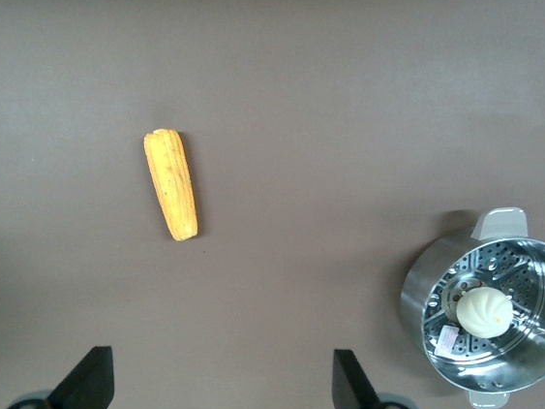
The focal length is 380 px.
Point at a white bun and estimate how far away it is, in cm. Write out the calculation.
Position in the image: (485, 310)
Edge pixels: (484, 287), (484, 338)
Span in the image = 338 − 287 = 51 px
True span ≈ 7.6 cm
Depth = focal length × true span / span in the image = 380 × 7.6 / 51 = 56.6 cm
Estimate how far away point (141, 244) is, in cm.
56.9
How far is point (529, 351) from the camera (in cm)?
57.2
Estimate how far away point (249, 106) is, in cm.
53.1
